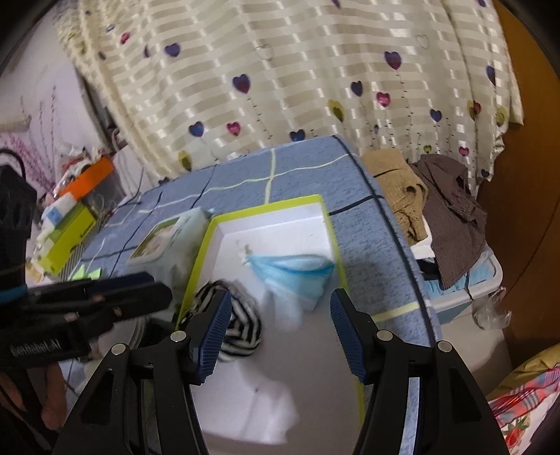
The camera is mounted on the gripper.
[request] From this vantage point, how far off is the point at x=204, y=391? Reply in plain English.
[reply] Looking through the camera, the point at x=204, y=391 is about 6.0 inches away.
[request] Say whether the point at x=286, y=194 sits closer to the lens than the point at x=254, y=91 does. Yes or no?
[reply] Yes.
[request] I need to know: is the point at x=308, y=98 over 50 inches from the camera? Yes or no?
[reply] No.
